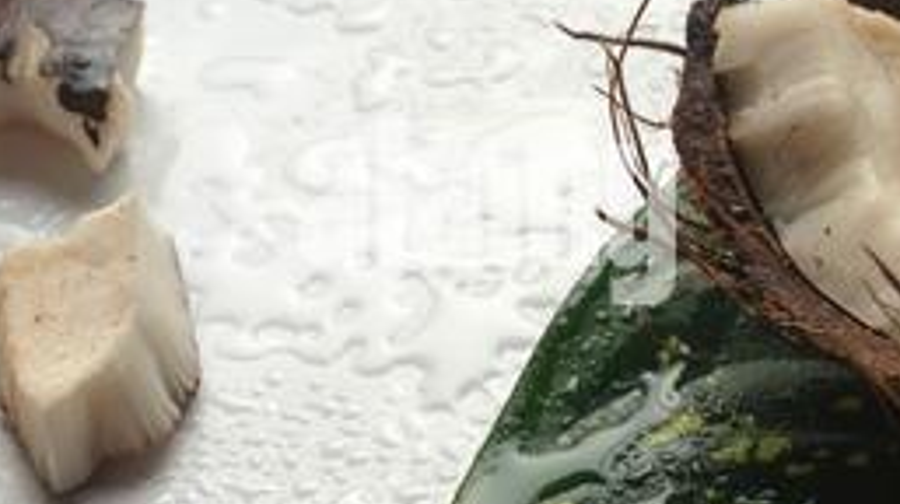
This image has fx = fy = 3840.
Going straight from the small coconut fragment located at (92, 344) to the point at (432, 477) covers 48 millimetres.
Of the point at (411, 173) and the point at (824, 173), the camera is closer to the point at (824, 173).
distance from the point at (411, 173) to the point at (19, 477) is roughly 82 millimetres
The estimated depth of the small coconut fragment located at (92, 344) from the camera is 505 millimetres.
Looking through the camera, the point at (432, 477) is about 501 millimetres away.
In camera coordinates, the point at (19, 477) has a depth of 505 millimetres.
